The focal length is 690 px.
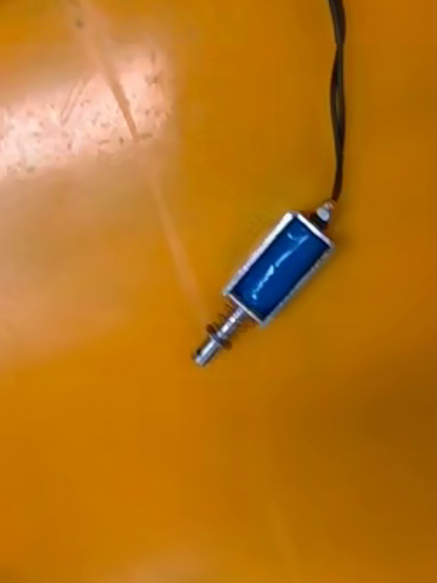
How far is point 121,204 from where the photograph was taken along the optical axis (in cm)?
20.1

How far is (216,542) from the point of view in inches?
8.61

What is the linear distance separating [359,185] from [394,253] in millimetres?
22

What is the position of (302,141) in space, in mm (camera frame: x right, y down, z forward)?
(23, -41, 194)

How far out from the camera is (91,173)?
0.655ft

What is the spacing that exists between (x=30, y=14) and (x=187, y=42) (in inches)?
1.71

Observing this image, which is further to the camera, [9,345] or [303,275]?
[9,345]

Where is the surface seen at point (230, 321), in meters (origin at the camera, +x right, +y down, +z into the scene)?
(0.003, 0.009, 0.197)

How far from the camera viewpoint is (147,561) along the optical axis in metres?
0.222

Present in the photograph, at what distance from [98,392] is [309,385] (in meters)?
0.065

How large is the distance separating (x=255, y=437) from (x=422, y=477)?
5.3cm

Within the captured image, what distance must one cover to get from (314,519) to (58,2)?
0.557ft

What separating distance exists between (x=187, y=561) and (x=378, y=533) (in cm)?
6.4

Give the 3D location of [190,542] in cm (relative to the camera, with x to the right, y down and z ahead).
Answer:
(-0.9, 8.3, 21.9)

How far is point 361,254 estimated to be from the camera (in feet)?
0.649

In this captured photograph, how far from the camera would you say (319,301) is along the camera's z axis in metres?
0.201

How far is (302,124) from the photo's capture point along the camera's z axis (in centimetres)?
19.3

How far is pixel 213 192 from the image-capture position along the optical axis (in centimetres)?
19.8

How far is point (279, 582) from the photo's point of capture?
0.220 m

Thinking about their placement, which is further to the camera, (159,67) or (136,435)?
(136,435)
